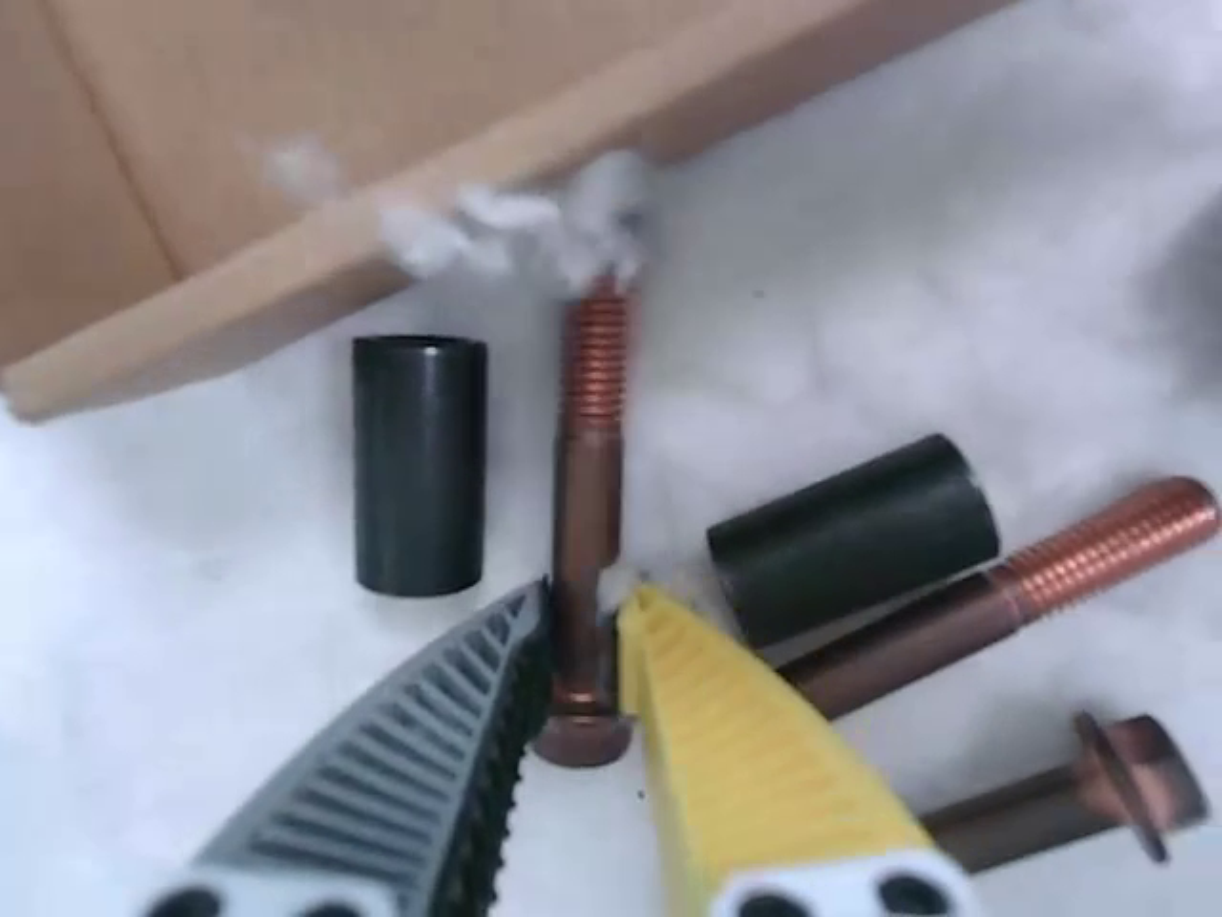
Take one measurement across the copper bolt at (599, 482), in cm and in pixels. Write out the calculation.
True span ~ 6.9 cm
Endpoints: (581, 767), (612, 283)
Span in the image = sqrt((612 - 581)**2 + (767 - 283)**2) = 485 px
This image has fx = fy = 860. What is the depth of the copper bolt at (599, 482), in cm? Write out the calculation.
Depth = focal length * true span / span in the image = 860 * 6.9 / 485 = 12.2 cm
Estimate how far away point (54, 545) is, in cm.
13.9
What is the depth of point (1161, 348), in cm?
12.0
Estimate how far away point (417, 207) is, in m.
0.081
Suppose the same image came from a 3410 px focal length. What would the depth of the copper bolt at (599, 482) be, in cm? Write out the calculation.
Depth = focal length * true span / span in the image = 3410 * 6.9 / 485 = 48.5 cm
